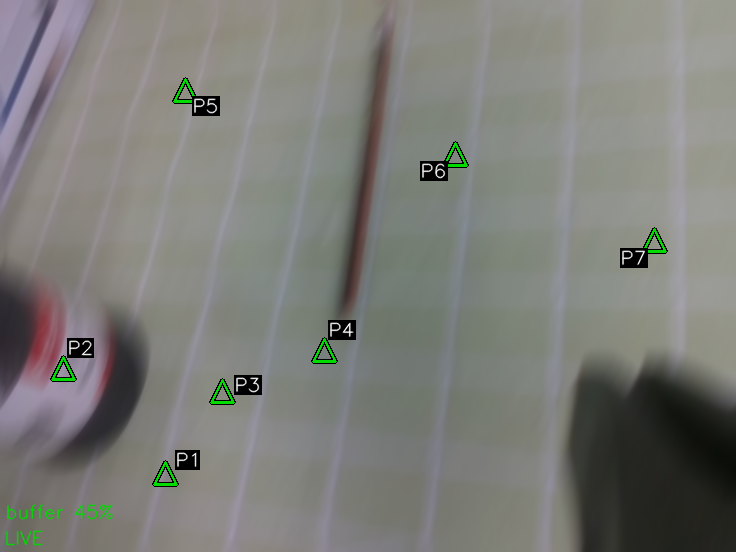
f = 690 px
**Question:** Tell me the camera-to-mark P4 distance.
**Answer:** 34.7 centimetres

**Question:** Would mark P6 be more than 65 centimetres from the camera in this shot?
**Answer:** no

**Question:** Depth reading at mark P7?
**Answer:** 30.4 centimetres

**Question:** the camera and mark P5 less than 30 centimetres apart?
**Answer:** no

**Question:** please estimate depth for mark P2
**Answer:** 34.1 centimetres

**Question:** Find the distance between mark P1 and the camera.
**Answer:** 35.8 centimetres

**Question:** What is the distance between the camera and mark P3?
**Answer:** 36.2 centimetres

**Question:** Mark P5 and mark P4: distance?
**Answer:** 22.0 centimetres

